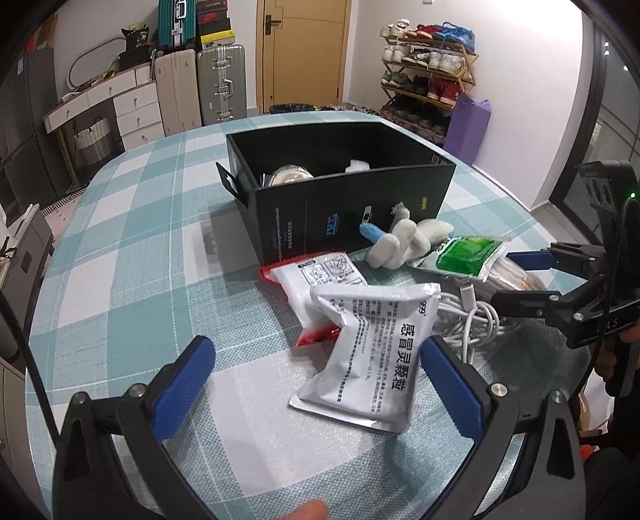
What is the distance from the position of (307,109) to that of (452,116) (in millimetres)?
826

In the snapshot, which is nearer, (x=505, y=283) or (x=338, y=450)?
(x=338, y=450)

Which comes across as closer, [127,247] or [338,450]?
[338,450]

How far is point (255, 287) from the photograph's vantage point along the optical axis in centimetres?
16.9

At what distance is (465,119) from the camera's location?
39.32 inches

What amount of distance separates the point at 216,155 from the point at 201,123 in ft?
5.174

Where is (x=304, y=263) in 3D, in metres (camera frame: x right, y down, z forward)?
(-0.009, -0.002, 0.155)

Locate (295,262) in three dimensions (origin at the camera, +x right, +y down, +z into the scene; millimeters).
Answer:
(-15, -2, 156)

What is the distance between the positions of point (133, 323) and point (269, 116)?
20.37 inches

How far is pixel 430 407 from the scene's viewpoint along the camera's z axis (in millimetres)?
117

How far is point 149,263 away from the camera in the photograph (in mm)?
175

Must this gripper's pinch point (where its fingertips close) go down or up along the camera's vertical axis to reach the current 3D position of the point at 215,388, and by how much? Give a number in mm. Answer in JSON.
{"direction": "down", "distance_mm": 35}

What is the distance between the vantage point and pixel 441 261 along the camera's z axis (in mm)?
169

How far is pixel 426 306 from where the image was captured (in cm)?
11.0

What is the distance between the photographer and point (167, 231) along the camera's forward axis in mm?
204

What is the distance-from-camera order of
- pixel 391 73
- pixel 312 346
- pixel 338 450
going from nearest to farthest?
1. pixel 338 450
2. pixel 312 346
3. pixel 391 73

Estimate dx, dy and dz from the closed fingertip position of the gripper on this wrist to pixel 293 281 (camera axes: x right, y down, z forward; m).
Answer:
(-0.015, -0.026, 0.014)

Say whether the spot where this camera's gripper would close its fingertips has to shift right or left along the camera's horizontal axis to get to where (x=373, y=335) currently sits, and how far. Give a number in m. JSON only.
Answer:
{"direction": "right", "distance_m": 0.027}

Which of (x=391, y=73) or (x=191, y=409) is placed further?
(x=391, y=73)

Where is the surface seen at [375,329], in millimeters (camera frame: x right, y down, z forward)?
(28, 31, 116)

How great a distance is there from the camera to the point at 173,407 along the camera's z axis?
0.064 meters

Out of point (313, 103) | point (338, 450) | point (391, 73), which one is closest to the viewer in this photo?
point (338, 450)

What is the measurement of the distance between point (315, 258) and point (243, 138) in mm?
136

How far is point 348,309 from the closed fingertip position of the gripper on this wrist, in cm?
2.2

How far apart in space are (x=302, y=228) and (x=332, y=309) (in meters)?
0.060

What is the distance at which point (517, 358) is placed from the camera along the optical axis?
0.135m

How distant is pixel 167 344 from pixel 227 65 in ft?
6.045
